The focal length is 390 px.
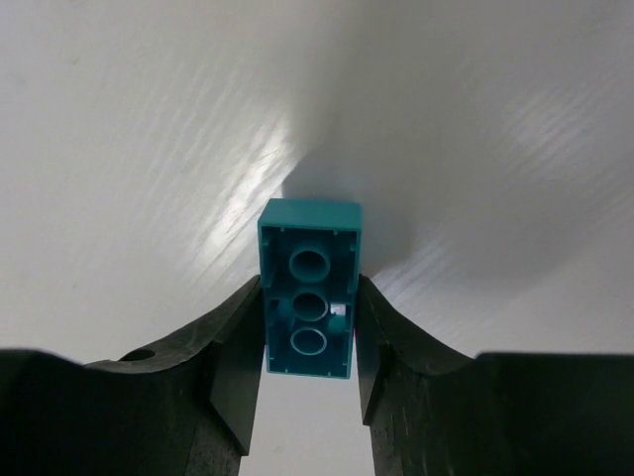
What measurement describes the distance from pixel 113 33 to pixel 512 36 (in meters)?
0.122

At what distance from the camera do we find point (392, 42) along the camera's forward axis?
11.4 centimetres

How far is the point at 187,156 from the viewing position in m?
0.138

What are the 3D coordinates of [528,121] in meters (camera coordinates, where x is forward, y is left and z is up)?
(0.119, -0.063, 0.035)

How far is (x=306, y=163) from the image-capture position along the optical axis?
134 millimetres

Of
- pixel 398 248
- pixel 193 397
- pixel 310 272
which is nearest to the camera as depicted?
pixel 193 397

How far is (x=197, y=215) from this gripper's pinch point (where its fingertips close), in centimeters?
5.1

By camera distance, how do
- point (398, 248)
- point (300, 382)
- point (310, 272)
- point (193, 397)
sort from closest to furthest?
point (193, 397)
point (310, 272)
point (398, 248)
point (300, 382)

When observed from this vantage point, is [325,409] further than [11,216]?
Yes

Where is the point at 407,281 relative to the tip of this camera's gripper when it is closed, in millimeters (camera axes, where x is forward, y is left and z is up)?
(2, -38, 1)

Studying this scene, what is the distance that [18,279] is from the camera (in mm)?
176

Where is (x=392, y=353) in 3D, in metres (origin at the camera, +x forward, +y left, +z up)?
(0.077, -0.013, -0.024)

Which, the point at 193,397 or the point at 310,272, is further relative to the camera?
the point at 310,272

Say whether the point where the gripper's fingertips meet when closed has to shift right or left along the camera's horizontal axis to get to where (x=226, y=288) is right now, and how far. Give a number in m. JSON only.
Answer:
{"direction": "left", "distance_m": 0.036}

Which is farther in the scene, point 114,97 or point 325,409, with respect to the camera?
point 325,409

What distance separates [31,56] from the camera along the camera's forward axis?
129 millimetres

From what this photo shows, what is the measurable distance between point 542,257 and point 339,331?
0.078 metres

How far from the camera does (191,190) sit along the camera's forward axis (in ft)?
0.475

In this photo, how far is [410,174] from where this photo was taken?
0.432 feet

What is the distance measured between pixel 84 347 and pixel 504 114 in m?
0.211

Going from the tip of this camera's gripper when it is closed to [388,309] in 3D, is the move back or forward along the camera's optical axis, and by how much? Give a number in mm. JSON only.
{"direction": "back", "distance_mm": 42}

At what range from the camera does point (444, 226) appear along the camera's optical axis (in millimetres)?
139

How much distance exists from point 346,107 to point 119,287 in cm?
12.5

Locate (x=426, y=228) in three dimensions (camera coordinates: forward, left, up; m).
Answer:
(0.140, -0.036, 0.002)

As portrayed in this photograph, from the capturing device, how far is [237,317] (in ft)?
0.326

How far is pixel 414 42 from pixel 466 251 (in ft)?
0.241

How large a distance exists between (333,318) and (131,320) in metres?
0.103
